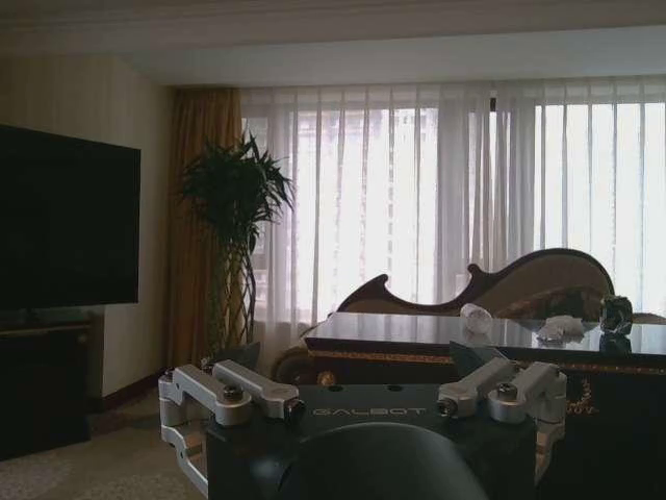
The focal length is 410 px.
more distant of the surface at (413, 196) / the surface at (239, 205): surface at (413, 196)
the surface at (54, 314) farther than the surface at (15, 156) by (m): 0.33
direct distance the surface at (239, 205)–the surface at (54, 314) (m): 1.25
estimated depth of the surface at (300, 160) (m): 3.21
